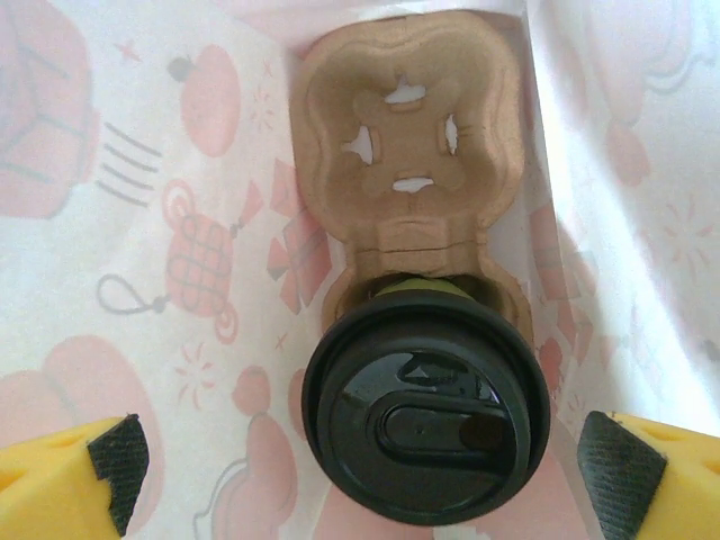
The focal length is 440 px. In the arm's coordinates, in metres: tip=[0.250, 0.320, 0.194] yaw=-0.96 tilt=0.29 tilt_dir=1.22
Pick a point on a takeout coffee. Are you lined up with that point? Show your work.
Takeout coffee: at (426, 422)
Spot straight below the gripper: (387, 343)
Offset right in the image ≈ 0.014 m
Offset up in the image ≈ -0.028 m
Image right, in the arm's axes = (cos(yaw), sin(yaw)) = (cos(-0.96), sin(-0.96)) = (0.574, -0.819)
Image up, in the arm's axes = (-sin(yaw), cos(yaw)) = (0.819, 0.574)
Move = offset right × image right + offset up × image up = 0.014 × (0.574, -0.819) + (-0.028) × (0.819, 0.574) = (-0.015, -0.028) m
Goal = tip + move = (0.250, 0.320) + (-0.015, -0.028) = (0.235, 0.292) m
Distance to move = √((-0.015)² + (-0.028)²) = 0.032 m
Lined up (within 0.02 m)? 0.032 ≥ 0.02, so no
